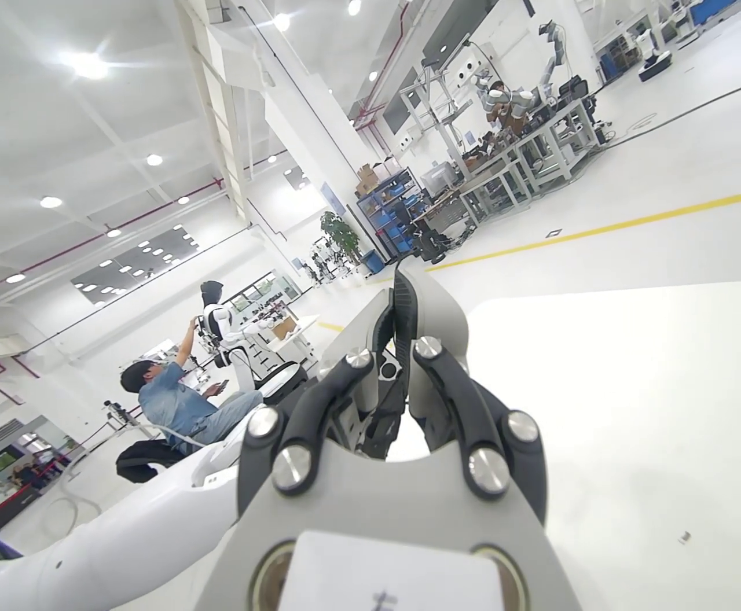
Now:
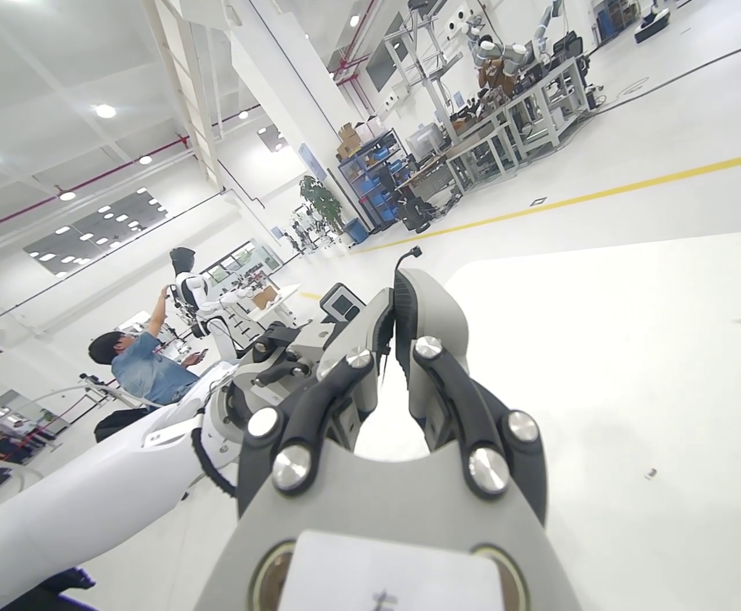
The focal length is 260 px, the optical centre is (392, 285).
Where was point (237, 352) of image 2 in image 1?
[255, 382]
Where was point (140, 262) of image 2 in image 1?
[170, 293]
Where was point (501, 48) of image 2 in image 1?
[508, 95]
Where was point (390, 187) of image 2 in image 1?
[405, 220]
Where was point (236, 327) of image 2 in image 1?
[255, 357]
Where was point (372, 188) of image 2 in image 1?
[388, 221]
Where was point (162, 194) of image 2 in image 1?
[195, 229]
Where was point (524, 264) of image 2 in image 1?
[542, 304]
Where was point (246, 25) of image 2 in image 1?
[278, 86]
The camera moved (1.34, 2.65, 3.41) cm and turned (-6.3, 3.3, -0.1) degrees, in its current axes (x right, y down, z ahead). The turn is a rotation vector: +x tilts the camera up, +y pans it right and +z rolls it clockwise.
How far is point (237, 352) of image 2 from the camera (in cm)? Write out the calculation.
Same point in image 1: (255, 382)
Lens distortion: small
Corrected for the turn = (255, 382) rotated by (6.3, -3.3, 0.1) degrees = (240, 353)
Disparity in x = 240 − 237 = 3 px, too small to triangulate
Depth by eye ≈ 270.4 cm
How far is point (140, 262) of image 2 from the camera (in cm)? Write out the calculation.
Same point in image 1: (170, 293)
Lens distortion: small
Corrected for the turn = (170, 293) rotated by (6.3, -3.3, 0.1) degrees = (142, 264)
Disparity in x = 142 − 140 = 2 px, too small to triangulate
Depth by eye ≈ 541.1 cm
